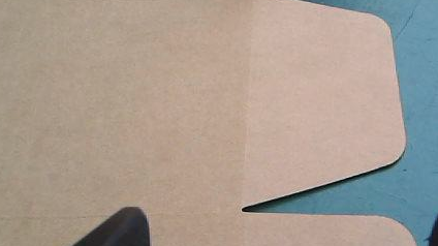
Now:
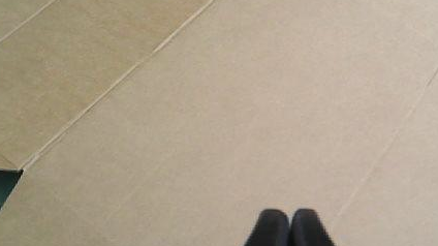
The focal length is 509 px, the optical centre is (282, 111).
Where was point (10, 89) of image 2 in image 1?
out of view
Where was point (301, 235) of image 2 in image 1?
on the gripper
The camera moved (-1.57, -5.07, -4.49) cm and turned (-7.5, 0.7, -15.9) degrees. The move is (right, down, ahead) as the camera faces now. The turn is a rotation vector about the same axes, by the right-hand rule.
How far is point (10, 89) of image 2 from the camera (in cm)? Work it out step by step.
Same point in image 1: out of view, so can't triangulate
Depth by eye ≈ 36.5 cm
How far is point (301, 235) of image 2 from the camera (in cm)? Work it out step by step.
Same point in image 1: it moves with the camera, so can't triangulate
Depth by eye ≈ 10.3 cm
